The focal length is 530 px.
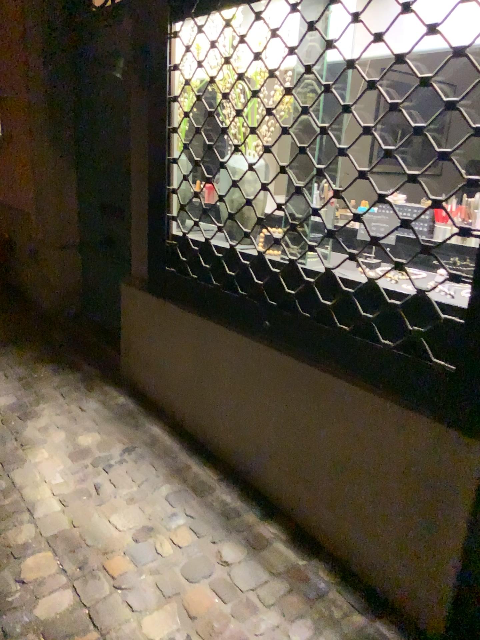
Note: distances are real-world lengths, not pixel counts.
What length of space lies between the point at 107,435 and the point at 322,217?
1.37 m

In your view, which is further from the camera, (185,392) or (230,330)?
(185,392)

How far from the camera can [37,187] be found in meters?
3.56

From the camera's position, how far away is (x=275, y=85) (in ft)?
6.55

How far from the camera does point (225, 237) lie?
7.00 feet

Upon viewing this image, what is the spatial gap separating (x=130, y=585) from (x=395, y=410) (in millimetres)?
965

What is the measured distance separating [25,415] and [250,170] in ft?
4.97

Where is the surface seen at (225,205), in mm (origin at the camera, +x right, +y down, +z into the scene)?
(-55, -424, 2082)

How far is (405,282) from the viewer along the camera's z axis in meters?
1.52

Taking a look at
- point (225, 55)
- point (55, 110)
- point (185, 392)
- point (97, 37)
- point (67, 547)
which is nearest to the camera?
point (67, 547)

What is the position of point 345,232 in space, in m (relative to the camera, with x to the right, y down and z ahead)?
(0.32, -0.25, 1.62)

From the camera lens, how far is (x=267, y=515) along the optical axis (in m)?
1.97

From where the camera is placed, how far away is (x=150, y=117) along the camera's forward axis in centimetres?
243

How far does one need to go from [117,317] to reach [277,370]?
1.62 meters

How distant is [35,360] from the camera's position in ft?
9.88

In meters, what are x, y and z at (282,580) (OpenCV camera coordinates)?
(0.14, 0.85, 1.68)

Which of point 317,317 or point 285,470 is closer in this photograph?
point 317,317

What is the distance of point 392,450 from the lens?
1.57 metres

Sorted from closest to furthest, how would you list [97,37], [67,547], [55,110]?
[67,547]
[97,37]
[55,110]

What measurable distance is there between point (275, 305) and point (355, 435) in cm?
54

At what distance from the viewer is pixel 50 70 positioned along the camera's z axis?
3240 mm

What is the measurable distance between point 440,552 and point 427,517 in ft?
0.32

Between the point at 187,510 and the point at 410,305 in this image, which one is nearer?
the point at 410,305
